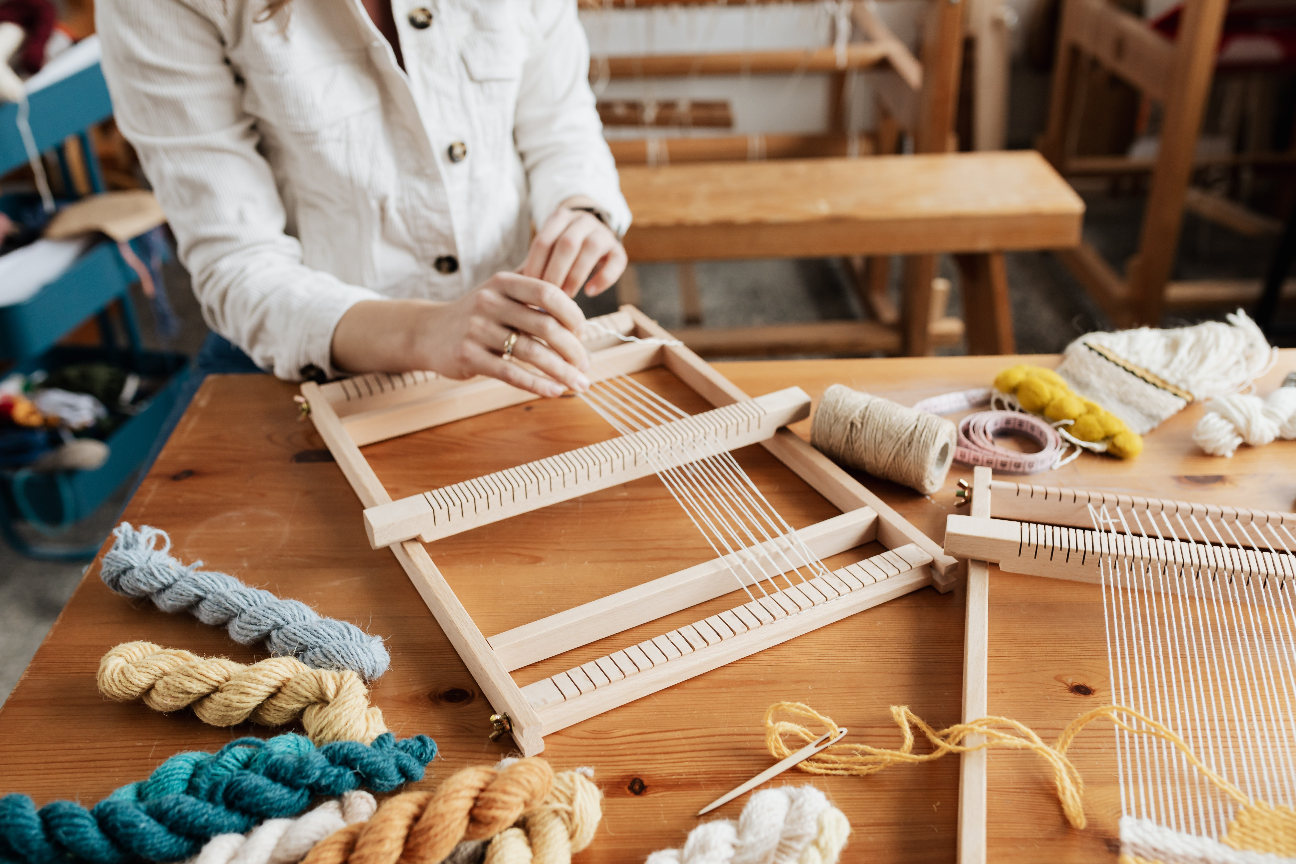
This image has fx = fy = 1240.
The actual distance between the teal yarn skein at <237, 605> and the pale yellow yarn skein at <244, 691> is close to seven centimetres.
The depth at the teal yarn skein at <237, 605> is sixty-eight centimetres.
